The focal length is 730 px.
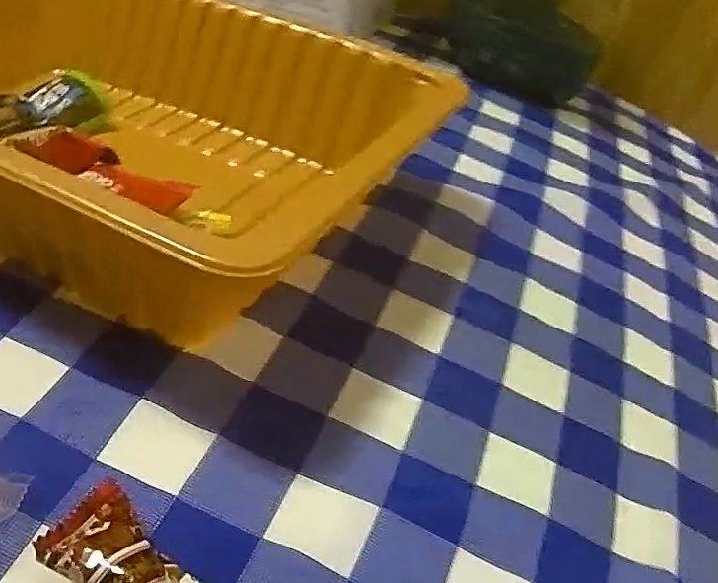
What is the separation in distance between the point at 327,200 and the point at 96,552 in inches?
4.80

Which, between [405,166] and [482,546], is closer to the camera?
[482,546]

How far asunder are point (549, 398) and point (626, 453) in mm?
39

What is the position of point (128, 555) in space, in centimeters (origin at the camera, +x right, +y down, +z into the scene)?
(-5.6, 6.4, 16.6)

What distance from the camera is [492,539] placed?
224mm

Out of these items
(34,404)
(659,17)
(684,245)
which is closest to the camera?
(34,404)

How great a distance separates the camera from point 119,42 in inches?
15.51

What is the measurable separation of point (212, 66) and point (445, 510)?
0.265m

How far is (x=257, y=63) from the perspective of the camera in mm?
373

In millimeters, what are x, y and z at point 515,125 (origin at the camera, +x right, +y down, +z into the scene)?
(114, -120, 514)

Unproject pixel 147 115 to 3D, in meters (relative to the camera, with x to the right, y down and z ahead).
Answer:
(-0.110, -0.098, 0.383)

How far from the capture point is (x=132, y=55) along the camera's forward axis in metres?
0.395

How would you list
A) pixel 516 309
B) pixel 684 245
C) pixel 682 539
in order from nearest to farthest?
pixel 682 539 → pixel 516 309 → pixel 684 245

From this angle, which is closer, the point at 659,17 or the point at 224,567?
the point at 224,567

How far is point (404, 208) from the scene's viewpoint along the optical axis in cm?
37.0

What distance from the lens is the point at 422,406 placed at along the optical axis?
0.262 meters

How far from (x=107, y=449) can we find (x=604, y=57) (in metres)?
0.591

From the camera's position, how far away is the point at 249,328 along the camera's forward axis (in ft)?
0.876

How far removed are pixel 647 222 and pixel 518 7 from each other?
0.185 meters

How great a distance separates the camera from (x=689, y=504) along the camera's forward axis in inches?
10.45

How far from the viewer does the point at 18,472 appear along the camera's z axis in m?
0.184

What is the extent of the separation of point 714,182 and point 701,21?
0.495 feet
